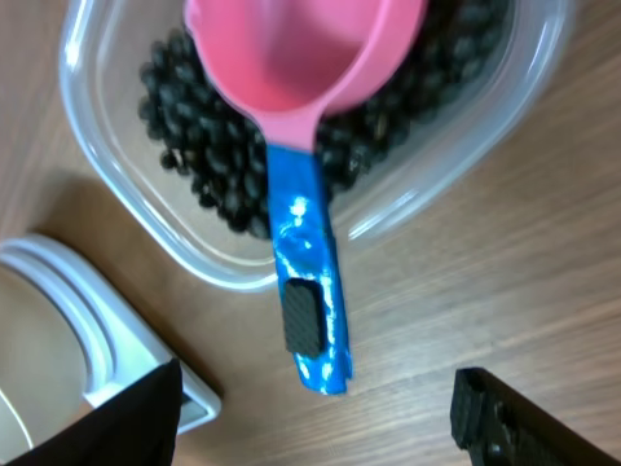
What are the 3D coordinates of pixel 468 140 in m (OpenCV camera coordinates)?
(0.040, -0.023, 0.104)

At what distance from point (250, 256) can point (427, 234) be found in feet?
0.282

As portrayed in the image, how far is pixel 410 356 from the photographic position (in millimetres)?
238

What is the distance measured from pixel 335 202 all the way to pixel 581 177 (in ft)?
0.317

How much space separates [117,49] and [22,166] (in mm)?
223

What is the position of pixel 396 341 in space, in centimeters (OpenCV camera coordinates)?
(4.9, 6.2, 23.8)

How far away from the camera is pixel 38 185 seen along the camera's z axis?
1.061 feet

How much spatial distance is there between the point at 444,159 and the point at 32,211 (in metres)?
0.349

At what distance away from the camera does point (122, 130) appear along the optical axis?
0.171 m

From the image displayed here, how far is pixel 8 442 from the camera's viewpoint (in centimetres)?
34.5

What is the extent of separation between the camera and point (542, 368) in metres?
0.204

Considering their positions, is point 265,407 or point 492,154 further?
point 265,407

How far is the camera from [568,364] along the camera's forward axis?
0.197 meters

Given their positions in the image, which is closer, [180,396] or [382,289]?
[180,396]

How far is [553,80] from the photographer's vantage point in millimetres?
150

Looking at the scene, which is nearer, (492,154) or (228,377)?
(492,154)

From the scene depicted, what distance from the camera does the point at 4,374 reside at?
0.852 ft
